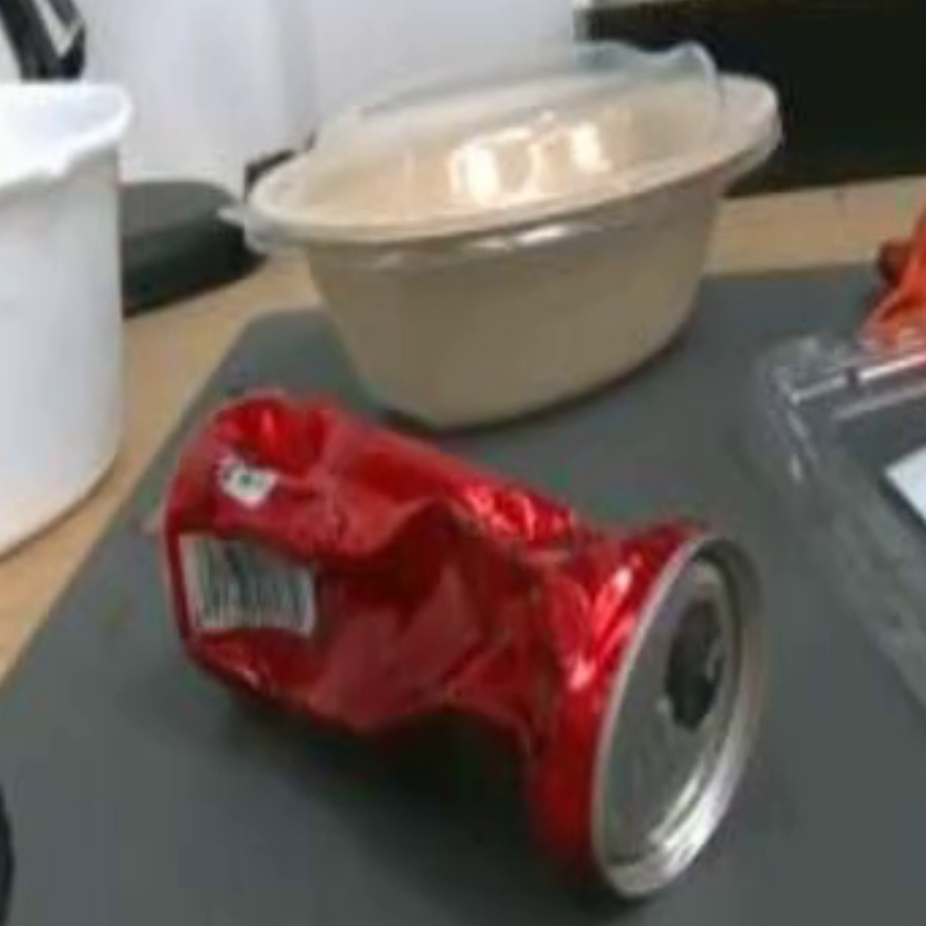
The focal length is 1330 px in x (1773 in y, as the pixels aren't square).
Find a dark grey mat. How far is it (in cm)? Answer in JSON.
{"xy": [275, 897], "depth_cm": 25.4}
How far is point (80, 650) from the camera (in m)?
0.351
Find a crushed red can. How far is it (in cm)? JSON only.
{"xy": [468, 623], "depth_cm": 24.3}
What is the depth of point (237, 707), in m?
0.315
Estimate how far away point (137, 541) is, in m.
0.405
